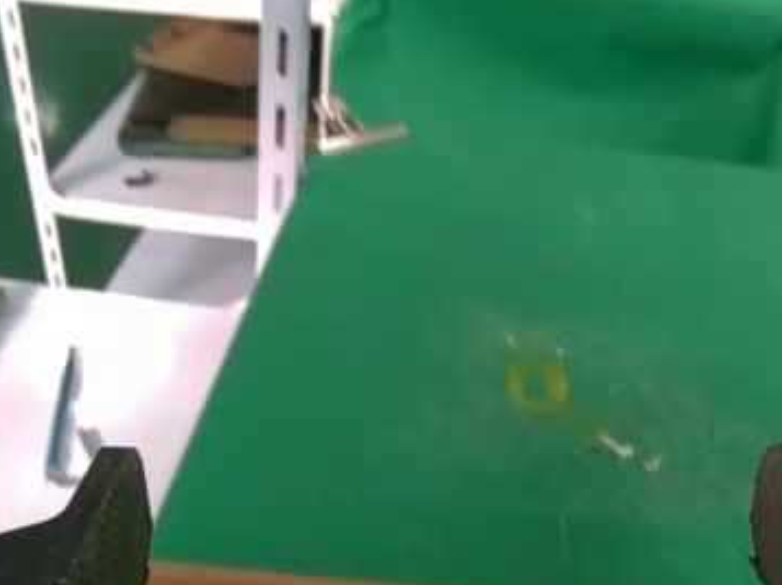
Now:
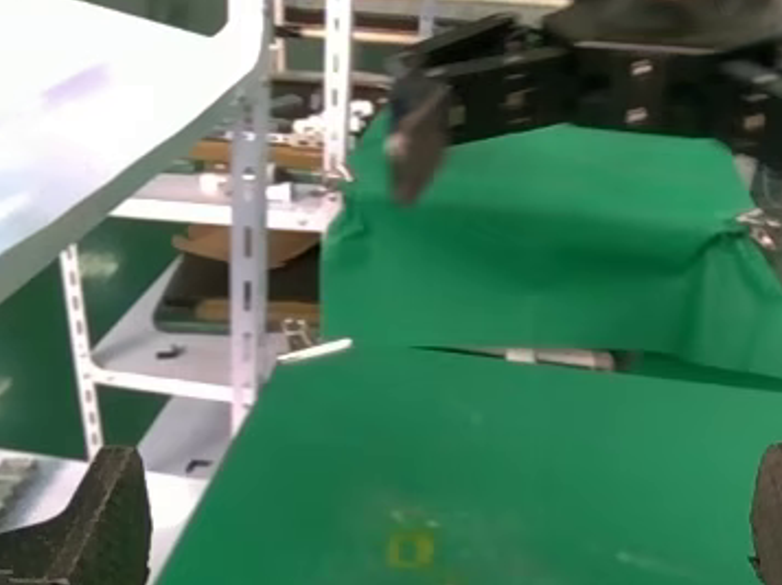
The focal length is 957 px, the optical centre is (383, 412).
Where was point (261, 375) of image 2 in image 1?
[297, 171]
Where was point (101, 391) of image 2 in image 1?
[62, 223]
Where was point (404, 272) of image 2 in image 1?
[429, 69]
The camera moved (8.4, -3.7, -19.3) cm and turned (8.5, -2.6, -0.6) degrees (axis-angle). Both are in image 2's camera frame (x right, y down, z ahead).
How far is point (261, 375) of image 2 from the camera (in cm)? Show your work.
In image 1: (297, 171)
Lens distortion: small
With the camera's turn undone = (297, 171) rotated by (-8.5, 2.6, 0.6) degrees = (344, 317)
Disparity in x = 344 - 261 = 83 px
Pixels from centre = 344 - 383 = -39 px
Depth = (focal length * move right - pixels from centre * move ahead) / disparity = (957 * 8.4 - (-39) * (-19.3)) / 83 = (8038.8 - 752.7) / 83 = 7286.1 / 83 = 87.8 cm
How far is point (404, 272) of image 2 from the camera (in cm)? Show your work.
In image 1: (429, 69)
Lens distortion: small
With the camera's turn undone = (429, 69) rotated by (-8.5, 2.6, 0.6) degrees = (473, 222)
Disparity in x = 473 - 404 = 69 px
Pixels from centre = 473 - 383 = 90 px
Depth = (focal length * move right - pixels from centre * move ahead) / disparity = (957 * 8.4 - 90 * (-19.3)) / 69 = (8038.8 - (-1737)) / 69 = 9775.8 / 69 = 141.7 cm
